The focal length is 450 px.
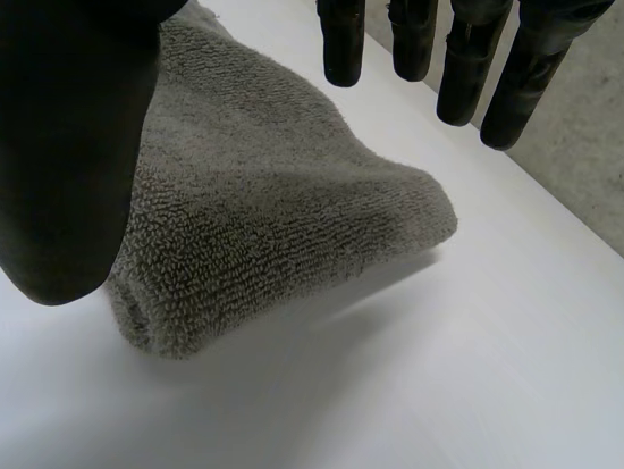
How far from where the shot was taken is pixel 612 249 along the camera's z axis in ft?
1.946

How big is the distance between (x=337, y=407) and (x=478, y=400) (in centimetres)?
9.2

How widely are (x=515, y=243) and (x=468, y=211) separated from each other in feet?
0.181

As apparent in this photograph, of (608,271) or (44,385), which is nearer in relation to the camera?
(44,385)

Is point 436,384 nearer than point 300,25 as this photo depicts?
Yes

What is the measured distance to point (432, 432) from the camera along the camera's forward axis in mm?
228

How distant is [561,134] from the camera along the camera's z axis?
2.054 feet

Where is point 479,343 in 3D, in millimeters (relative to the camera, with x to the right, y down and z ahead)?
(109, 71, 286)

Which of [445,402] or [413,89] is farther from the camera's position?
[413,89]

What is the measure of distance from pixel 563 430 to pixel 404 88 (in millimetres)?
511

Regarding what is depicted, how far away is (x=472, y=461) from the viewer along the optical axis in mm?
225

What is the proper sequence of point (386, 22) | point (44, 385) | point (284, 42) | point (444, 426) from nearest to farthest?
point (44, 385) → point (444, 426) → point (284, 42) → point (386, 22)

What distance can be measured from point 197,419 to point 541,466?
191 mm

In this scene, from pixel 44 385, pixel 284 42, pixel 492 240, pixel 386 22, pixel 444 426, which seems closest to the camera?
pixel 44 385

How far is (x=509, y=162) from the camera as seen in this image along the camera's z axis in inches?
25.34

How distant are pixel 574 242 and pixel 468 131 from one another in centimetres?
22.1

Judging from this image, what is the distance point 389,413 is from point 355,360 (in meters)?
0.032

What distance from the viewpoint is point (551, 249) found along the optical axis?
468mm

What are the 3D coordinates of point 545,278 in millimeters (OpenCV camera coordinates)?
(211, 40, 396)

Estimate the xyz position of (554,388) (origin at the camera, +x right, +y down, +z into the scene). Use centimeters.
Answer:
(16.2, 10.3, 29.0)

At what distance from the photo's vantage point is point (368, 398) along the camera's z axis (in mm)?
227

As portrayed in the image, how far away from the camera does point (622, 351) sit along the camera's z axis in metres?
0.376

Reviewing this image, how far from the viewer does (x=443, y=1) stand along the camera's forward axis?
0.709 metres
